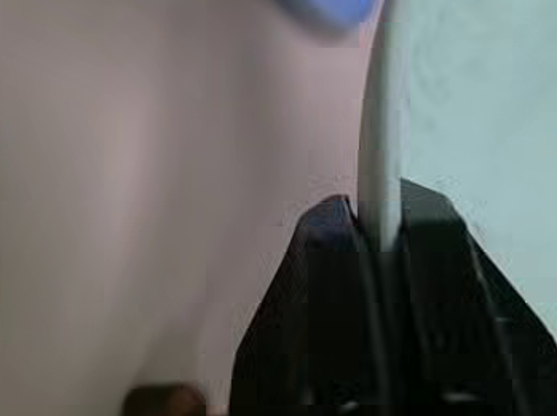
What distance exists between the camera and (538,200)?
12.3 cm

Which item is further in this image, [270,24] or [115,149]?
[270,24]

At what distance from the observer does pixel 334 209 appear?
8.0cm

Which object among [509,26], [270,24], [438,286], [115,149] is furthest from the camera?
[270,24]

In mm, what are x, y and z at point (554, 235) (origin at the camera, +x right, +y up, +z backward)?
(54, -5, -123)

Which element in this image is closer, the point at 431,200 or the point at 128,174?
the point at 431,200

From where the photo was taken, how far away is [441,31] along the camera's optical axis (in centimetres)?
11.4

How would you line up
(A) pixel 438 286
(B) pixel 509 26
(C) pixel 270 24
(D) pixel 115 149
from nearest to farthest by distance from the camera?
(A) pixel 438 286, (B) pixel 509 26, (D) pixel 115 149, (C) pixel 270 24

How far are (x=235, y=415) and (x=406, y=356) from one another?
0.019 meters

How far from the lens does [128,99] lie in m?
0.232

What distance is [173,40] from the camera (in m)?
0.260

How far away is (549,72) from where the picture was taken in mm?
132

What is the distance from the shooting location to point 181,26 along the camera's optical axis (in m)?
0.267

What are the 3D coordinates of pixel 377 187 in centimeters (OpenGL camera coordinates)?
(1.2, 0.3, -7.6)

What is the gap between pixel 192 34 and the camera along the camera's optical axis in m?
0.272

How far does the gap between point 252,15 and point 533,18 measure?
0.208 metres

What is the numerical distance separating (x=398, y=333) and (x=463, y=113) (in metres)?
0.061

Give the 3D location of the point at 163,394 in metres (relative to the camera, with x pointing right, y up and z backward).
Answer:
(-0.037, -0.060, -0.206)

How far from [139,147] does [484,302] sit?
18.4cm

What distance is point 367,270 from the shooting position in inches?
2.79

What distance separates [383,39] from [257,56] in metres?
0.236

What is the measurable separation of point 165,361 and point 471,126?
14.7 cm

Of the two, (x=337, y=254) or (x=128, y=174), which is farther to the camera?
(x=128, y=174)
